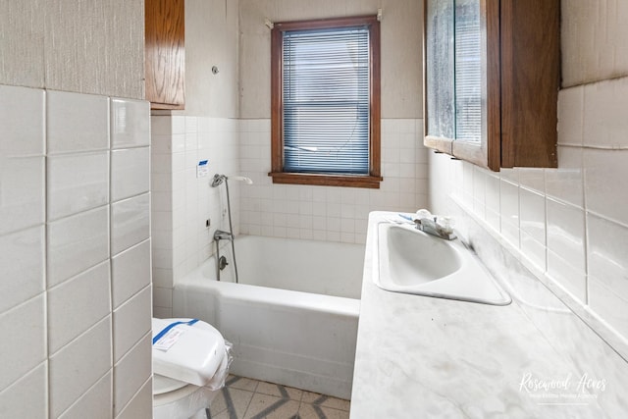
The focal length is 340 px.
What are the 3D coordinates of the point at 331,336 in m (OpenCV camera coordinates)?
(0.09, 0.66, 1.78)

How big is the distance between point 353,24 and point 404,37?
41cm

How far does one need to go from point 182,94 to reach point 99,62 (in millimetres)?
1010

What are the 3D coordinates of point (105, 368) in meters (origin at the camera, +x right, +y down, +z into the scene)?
(-0.32, 0.25, 0.53)

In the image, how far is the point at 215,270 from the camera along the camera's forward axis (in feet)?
8.12

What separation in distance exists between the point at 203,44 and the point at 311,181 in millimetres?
1258

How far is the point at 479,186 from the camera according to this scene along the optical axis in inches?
50.4

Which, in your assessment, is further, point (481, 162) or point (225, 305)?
point (225, 305)

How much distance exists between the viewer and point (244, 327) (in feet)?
6.30

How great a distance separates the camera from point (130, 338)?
0.58 m

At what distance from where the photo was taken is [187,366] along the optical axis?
1243 millimetres

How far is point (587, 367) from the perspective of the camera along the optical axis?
0.63 meters

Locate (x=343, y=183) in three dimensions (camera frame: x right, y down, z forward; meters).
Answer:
(0.24, -0.21, 2.78)

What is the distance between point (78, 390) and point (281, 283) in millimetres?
2414

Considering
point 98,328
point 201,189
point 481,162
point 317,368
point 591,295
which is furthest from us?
point 201,189

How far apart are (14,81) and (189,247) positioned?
1.97 m

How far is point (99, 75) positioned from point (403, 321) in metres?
0.81

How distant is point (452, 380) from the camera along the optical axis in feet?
2.15

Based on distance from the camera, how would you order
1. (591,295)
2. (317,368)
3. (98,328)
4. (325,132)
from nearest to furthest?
1. (98,328)
2. (591,295)
3. (317,368)
4. (325,132)

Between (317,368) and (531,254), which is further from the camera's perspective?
(317,368)

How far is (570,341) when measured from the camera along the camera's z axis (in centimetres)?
69

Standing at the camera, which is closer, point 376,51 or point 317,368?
point 317,368

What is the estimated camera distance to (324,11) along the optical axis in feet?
8.79
